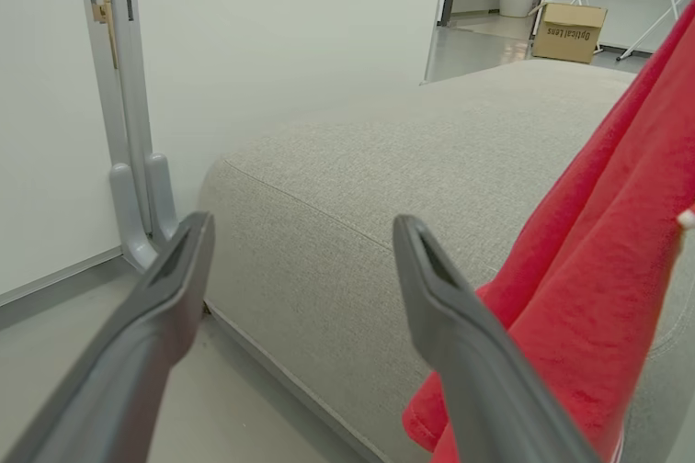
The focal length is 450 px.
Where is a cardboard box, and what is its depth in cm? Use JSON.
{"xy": [569, 26], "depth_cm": 291.3}
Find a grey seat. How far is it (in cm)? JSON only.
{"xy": [450, 152], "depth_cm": 52.6}
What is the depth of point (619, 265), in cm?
15.9
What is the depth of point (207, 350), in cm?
71.0
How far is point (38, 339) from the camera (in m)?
0.715
